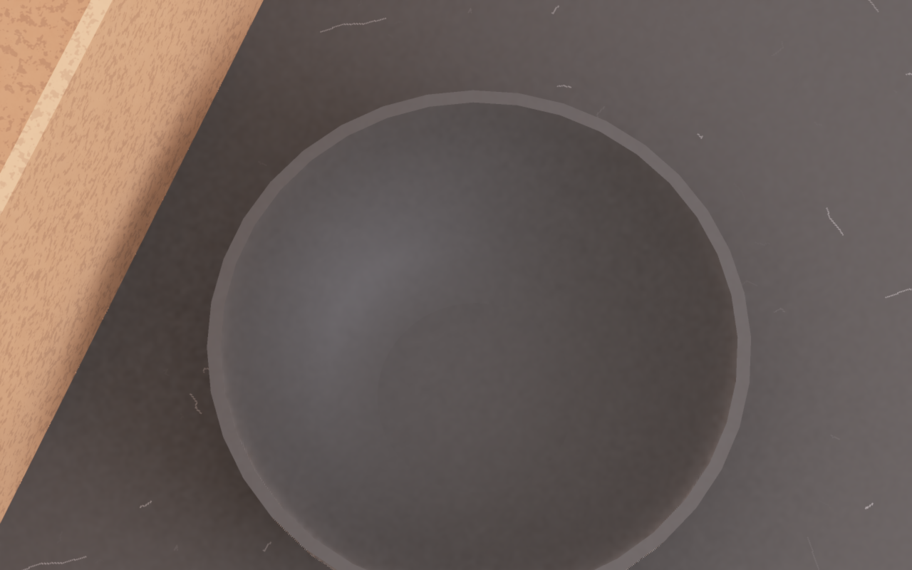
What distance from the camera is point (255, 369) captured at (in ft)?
2.241

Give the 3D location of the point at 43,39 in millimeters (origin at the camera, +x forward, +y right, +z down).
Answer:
(732, -101, -60)

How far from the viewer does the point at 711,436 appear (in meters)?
0.669

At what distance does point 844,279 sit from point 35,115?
0.216 metres

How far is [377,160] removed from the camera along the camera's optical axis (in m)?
0.692

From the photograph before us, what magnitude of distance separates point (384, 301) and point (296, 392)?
0.033 metres

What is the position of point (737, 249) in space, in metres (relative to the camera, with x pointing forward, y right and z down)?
(0.720, 0.068, -0.009)

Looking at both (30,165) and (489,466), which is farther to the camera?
(489,466)

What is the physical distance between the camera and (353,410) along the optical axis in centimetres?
70.1

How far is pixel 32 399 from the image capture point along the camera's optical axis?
678mm

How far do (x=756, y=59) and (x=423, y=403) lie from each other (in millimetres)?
122

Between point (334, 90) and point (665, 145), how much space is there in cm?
8.2

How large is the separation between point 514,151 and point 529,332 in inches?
1.74

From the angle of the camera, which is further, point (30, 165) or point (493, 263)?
point (493, 263)

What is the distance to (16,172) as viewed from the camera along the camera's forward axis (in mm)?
596

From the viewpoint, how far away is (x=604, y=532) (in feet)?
2.227

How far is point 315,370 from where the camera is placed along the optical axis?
699mm

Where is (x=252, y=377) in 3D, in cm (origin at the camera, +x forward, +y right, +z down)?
(68.2, -4.7, 2.1)

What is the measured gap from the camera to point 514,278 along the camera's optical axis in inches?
28.01

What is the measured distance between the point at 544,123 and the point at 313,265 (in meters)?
0.064
